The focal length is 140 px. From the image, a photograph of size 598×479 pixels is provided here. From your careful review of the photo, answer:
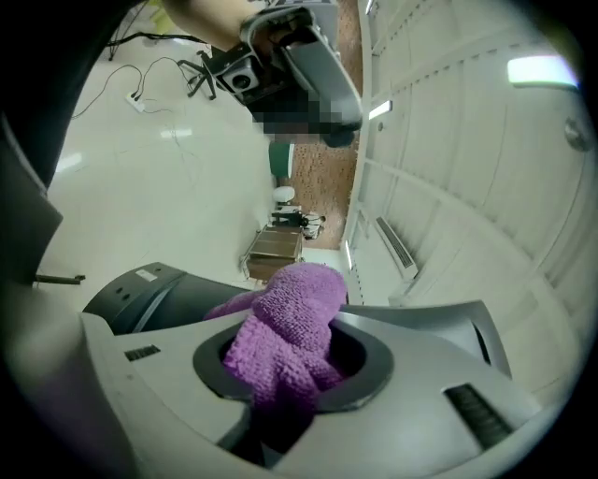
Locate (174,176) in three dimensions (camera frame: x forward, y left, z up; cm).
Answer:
(102.1, 116.8, 58.7)

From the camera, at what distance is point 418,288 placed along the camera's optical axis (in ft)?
5.019

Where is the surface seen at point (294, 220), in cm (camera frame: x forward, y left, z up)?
(346.2, 6.7, 44.2)

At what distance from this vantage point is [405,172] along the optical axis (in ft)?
6.064

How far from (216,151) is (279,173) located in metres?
2.273

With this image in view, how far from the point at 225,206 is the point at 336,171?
10.418 ft

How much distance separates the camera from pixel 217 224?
1.794 metres

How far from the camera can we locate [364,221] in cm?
327.4

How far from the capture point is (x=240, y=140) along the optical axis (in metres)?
1.962

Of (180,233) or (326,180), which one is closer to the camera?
(180,233)

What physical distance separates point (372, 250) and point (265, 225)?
244.0cm

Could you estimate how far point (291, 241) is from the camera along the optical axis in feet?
8.790

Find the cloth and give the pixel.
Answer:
[290,318]

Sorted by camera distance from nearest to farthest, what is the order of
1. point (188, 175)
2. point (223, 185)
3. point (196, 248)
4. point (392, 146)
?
point (188, 175) → point (196, 248) → point (223, 185) → point (392, 146)

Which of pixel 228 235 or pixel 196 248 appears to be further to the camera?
pixel 228 235

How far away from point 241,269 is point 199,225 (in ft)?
4.144

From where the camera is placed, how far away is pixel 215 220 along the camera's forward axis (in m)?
1.749

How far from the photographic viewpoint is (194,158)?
3.961 ft
